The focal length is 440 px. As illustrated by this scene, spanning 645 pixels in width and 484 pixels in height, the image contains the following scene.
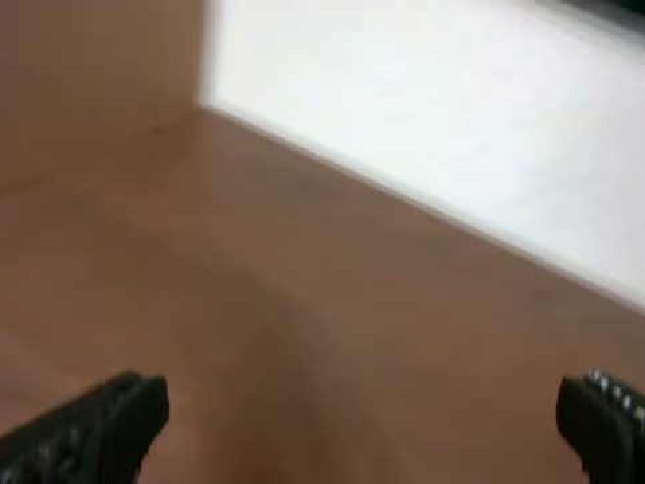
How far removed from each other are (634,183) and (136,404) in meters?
0.774

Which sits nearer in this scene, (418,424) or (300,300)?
(418,424)

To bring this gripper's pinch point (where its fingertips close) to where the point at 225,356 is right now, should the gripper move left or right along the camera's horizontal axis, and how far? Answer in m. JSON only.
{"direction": "left", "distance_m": 0.112}

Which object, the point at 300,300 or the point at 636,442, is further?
the point at 300,300

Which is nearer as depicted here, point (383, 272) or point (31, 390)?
point (31, 390)

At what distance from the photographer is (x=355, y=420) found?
1.504ft

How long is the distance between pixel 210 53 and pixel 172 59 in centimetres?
9.2

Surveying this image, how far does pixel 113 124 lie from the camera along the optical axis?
706 millimetres

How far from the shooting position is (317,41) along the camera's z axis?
0.731m

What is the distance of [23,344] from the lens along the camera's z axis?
44.6cm

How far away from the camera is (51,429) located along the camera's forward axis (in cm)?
7.2

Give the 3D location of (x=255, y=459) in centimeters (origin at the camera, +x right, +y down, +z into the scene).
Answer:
(-6.0, 20.1, 41.0)

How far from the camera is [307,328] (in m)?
0.534

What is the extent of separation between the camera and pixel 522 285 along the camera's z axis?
693 mm

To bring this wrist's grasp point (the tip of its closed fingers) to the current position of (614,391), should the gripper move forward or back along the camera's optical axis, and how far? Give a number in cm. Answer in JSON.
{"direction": "back", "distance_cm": 1.7}

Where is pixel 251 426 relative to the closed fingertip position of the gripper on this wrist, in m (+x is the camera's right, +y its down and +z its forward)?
(-0.076, 0.146, 0.337)

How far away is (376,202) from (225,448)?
0.482 meters

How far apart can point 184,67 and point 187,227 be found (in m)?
0.338

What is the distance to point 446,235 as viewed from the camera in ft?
2.451

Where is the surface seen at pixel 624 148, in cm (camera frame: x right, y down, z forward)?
(46.4, -14.4, 62.4)

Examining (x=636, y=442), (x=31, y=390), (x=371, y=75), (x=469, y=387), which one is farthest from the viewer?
(x=371, y=75)

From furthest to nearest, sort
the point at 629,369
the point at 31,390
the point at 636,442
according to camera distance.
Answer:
the point at 629,369 > the point at 31,390 > the point at 636,442

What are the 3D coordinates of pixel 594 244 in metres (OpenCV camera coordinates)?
(0.476, 0.003, 0.716)

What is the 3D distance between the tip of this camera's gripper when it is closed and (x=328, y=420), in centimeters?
38.8

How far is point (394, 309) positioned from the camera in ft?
1.929

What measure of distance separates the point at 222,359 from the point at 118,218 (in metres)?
0.255

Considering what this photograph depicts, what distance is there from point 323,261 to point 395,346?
161mm
